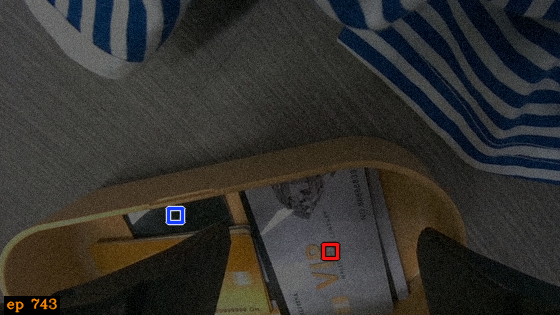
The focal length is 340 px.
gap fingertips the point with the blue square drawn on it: 2.9 in
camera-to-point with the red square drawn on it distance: 6.6 in
